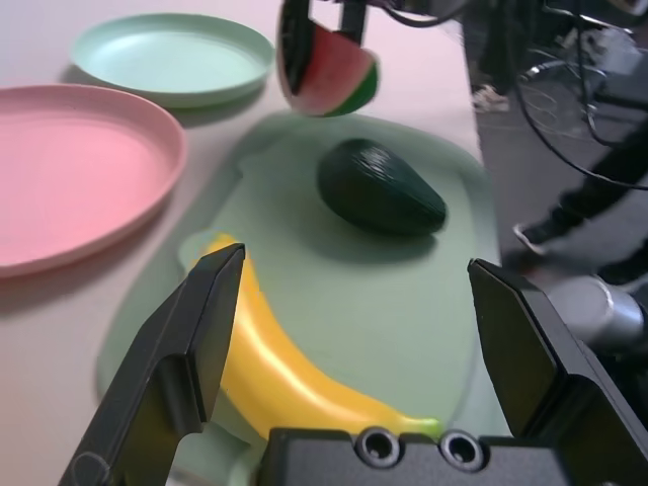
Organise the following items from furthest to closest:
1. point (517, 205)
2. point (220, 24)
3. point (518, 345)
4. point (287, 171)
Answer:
1. point (517, 205)
2. point (220, 24)
3. point (287, 171)
4. point (518, 345)

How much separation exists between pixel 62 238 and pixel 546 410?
0.794 feet

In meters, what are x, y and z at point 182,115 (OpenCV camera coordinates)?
(-0.118, -0.109, 0.335)

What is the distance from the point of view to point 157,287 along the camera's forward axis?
0.211 metres

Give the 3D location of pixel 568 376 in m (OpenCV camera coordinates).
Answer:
(0.047, 0.025, 0.076)

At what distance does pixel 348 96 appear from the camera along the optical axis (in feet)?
0.893

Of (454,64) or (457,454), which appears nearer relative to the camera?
(457,454)

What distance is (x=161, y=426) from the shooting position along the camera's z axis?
0.253 ft

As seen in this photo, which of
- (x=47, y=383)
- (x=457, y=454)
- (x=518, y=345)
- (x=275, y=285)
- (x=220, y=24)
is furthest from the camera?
(x=220, y=24)

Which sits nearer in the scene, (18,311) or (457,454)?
(457,454)

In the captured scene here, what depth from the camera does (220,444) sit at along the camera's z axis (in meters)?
0.159

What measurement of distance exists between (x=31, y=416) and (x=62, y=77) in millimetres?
324

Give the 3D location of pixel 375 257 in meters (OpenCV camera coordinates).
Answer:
(0.031, 0.007, 0.239)

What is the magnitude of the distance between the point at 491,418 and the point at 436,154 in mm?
214

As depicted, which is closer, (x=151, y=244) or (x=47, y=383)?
(x=47, y=383)

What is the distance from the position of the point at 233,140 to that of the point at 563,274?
4.333ft

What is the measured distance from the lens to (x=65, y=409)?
0.166 m

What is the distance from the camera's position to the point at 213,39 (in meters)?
0.431

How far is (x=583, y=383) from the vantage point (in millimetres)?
76

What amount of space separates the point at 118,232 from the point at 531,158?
1.895m

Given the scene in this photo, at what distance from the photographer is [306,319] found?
206 mm

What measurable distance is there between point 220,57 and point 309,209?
240mm

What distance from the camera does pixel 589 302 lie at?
0.407 meters
